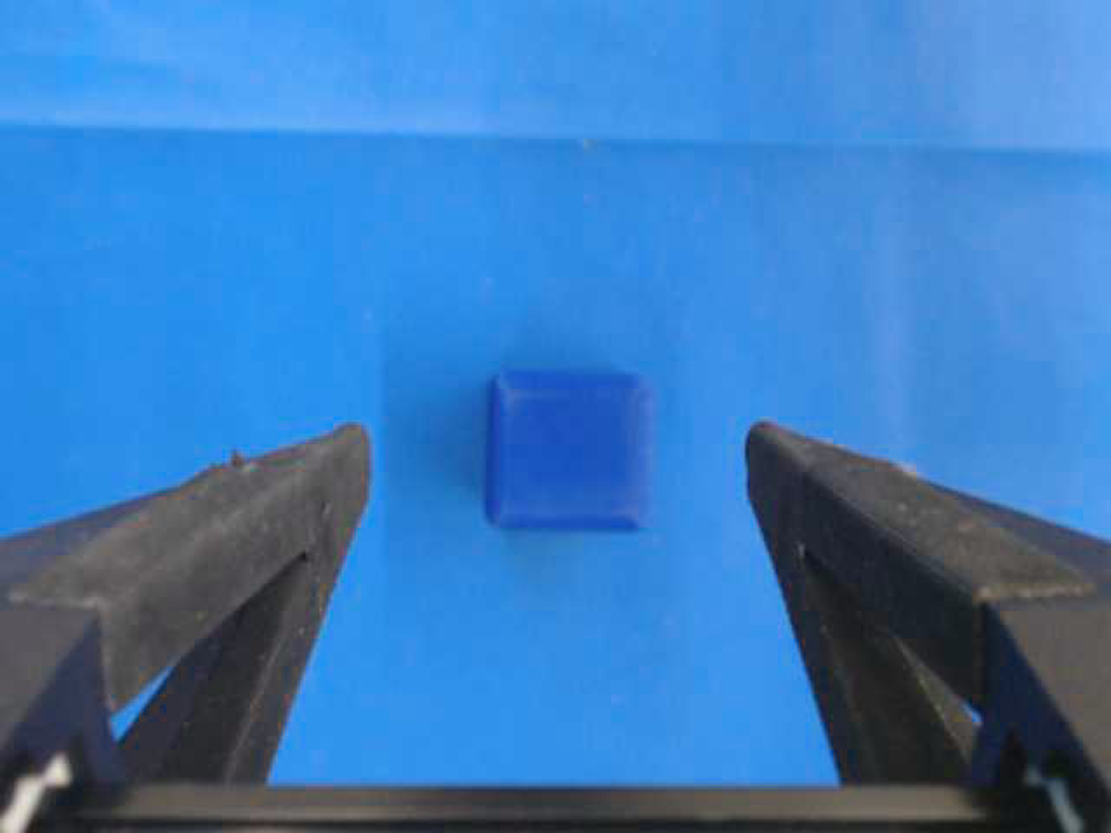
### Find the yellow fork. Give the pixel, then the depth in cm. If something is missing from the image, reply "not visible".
not visible

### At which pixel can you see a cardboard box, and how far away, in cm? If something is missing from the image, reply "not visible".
not visible

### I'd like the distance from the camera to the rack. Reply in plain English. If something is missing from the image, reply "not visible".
not visible

